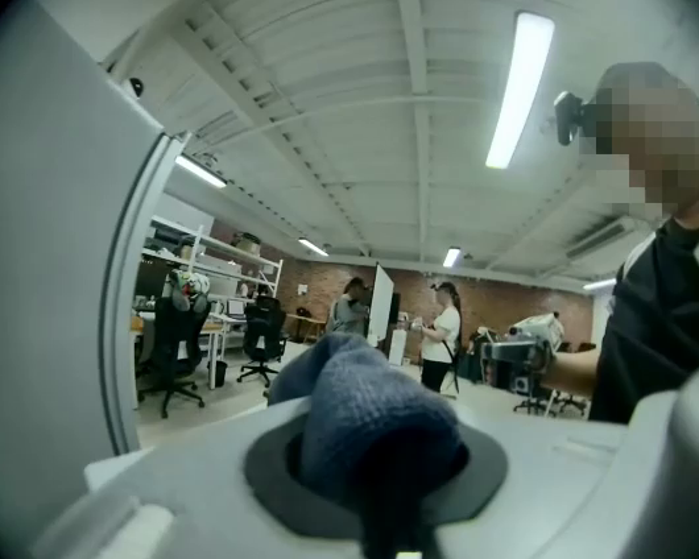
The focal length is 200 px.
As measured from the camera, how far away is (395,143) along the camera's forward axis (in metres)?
1.771

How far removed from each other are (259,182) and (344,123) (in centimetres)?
182.5

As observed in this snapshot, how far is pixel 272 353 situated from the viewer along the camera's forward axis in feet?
7.825

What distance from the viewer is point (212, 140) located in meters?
1.914

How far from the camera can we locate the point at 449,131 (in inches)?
56.66

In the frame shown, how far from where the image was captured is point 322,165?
2.338 meters

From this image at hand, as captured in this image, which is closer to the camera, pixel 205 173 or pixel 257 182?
pixel 205 173

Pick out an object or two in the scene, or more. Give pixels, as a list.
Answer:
- cloth (365, 419)

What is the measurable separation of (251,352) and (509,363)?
257.3cm

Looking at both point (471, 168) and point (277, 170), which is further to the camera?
point (277, 170)

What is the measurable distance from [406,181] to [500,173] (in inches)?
43.38

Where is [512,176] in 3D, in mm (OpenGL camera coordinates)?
(1732, 1157, -1647)

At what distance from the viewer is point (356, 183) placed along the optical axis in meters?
2.617

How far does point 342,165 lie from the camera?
2.280 metres

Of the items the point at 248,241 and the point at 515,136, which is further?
the point at 248,241

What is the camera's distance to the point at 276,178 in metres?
2.727

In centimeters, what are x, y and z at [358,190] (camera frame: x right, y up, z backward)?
(11.5, 128.9, -275.9)

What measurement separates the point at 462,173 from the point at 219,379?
3.576 meters
